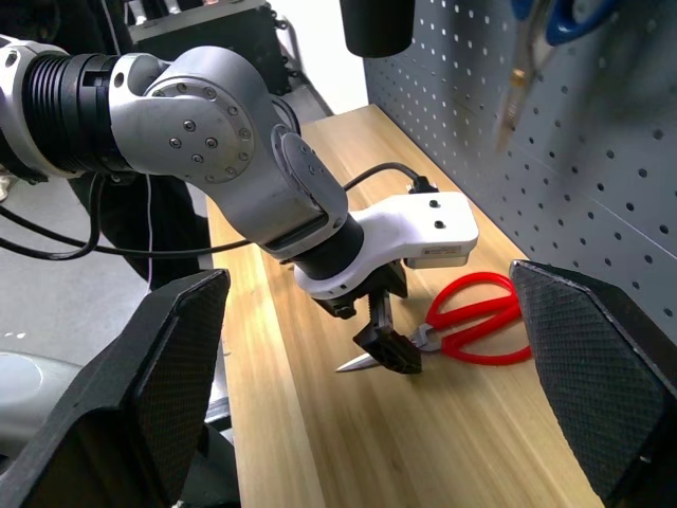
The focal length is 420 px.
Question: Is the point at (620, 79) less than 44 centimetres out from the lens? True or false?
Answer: true

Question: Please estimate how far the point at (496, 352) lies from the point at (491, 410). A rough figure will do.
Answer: I get 5 centimetres.

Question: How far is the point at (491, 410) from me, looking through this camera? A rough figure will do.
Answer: 28 centimetres from the camera.

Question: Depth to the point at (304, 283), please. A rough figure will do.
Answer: 28 centimetres, roughly.

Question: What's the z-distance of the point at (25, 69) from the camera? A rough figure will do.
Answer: 19 centimetres from the camera.

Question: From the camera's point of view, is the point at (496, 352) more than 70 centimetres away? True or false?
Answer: false

